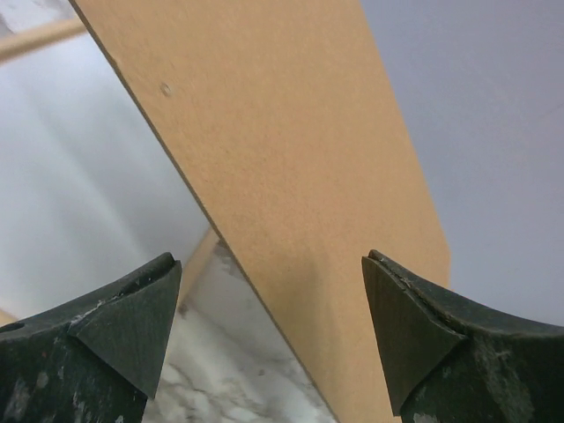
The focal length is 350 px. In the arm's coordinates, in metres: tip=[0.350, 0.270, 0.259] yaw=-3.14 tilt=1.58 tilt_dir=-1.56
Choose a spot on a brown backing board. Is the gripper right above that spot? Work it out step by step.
Brown backing board: pixel (267, 100)
Going straight down, the gripper lands at: (271, 259)
Error right in the image ≈ -0.023 m
Error up in the image ≈ 0.065 m
Image right, in the arm's axes = (cos(yaw), sin(yaw)) = (cos(-3.14), sin(-3.14)) = (-1.000, -0.002)
Image up, in the arm's axes = (-sin(yaw), cos(yaw)) = (0.002, -1.000)
Move = error right × image right + error up × image up = -0.023 × (-1.000, -0.002) + 0.065 × (0.002, -1.000) = (0.023, -0.065) m
New position = tip + move = (0.350, 0.270) + (0.023, -0.065) = (0.373, 0.205) m
Length of the move = √(0.023² + (-0.065)²) = 0.069 m
Lined up (within 0.02 m)? 0.069 ≥ 0.02, so no
